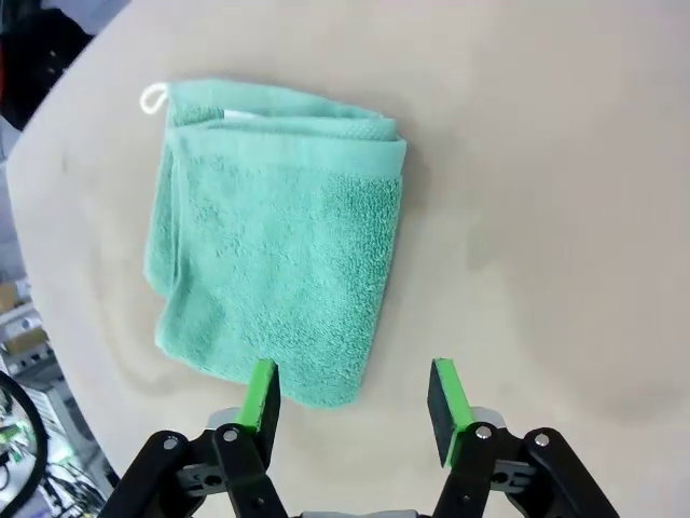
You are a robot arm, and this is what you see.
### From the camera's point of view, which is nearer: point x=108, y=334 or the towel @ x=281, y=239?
the towel @ x=281, y=239

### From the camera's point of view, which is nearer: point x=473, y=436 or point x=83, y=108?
point x=473, y=436

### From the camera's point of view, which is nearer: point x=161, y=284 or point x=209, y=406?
point x=161, y=284

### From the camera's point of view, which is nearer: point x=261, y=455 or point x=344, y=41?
point x=261, y=455

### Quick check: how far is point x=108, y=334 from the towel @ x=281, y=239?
337 mm

